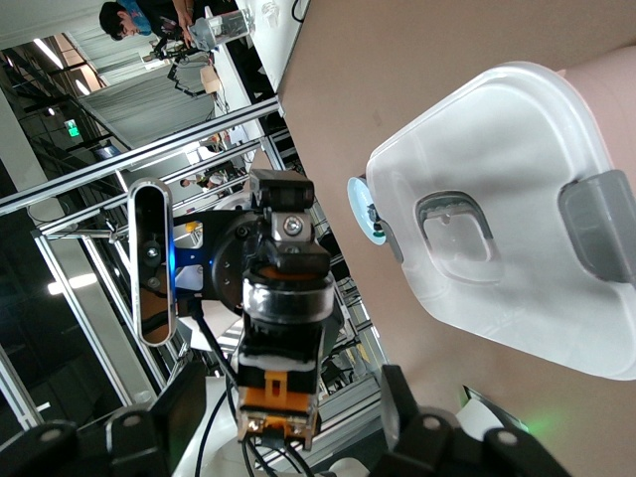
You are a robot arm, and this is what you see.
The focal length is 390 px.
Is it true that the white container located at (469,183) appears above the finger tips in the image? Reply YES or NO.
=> YES.
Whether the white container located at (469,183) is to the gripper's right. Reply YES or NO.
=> YES.
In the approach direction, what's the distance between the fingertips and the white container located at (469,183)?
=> Roughly 16 cm.
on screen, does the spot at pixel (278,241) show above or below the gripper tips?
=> Above.
